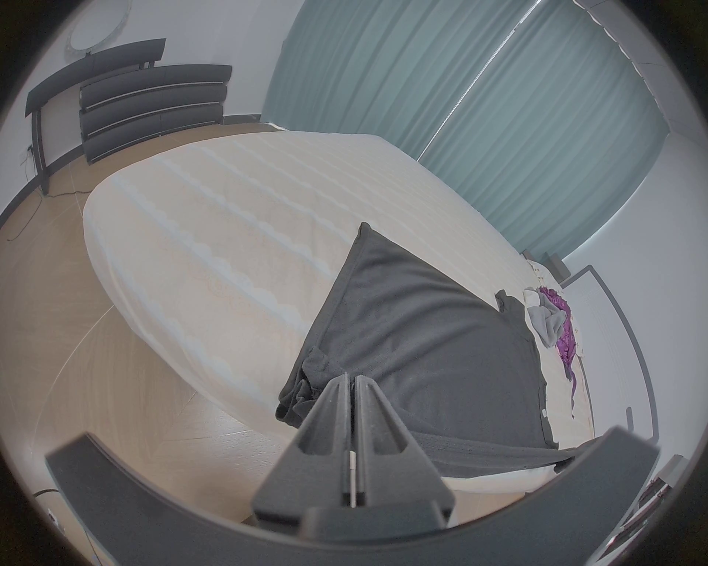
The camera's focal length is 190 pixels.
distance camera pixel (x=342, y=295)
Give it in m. 0.217 metres
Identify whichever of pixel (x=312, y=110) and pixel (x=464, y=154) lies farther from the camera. Pixel (x=312, y=110)
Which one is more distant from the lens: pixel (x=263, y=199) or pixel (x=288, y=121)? Pixel (x=288, y=121)
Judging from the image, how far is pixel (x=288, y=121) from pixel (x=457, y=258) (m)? 2.217 metres
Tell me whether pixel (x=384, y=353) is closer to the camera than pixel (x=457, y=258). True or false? True
